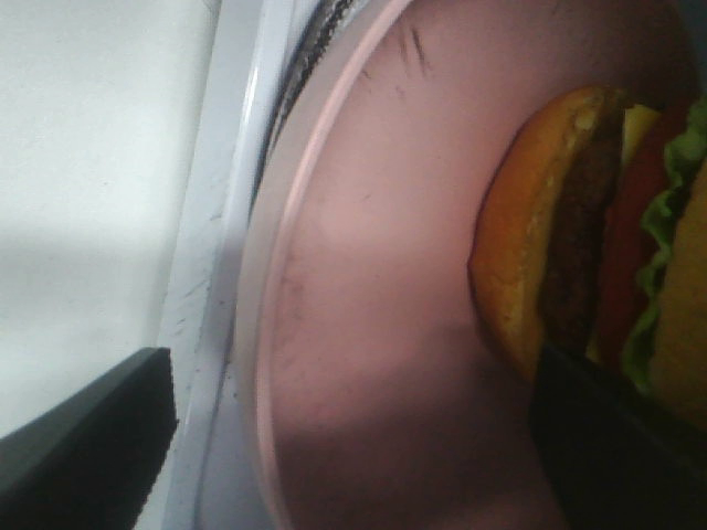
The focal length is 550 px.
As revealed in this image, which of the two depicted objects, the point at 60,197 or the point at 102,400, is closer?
the point at 102,400

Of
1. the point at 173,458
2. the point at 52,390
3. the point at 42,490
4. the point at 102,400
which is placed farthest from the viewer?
the point at 52,390

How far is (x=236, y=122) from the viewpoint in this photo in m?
0.14

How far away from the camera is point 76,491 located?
8.0cm

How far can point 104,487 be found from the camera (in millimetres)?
89

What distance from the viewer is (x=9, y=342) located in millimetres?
163

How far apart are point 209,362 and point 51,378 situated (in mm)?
60

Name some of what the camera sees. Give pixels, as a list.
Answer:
- round pink plate [376,277]
- burger [574,244]

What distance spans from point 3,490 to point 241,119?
9.8cm

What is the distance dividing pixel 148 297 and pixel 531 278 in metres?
0.12

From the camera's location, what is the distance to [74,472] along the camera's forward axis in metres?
0.08

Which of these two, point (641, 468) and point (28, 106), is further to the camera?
point (28, 106)

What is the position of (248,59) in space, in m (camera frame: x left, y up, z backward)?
(0.027, 0.047, -0.142)

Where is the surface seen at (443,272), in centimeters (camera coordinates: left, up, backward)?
(-3.0, -1.0, -18.5)

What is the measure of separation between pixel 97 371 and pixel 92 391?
0.10 m

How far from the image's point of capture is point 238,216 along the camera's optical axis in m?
0.14

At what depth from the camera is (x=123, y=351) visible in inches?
7.22

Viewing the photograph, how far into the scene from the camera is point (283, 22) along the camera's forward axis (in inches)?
5.63
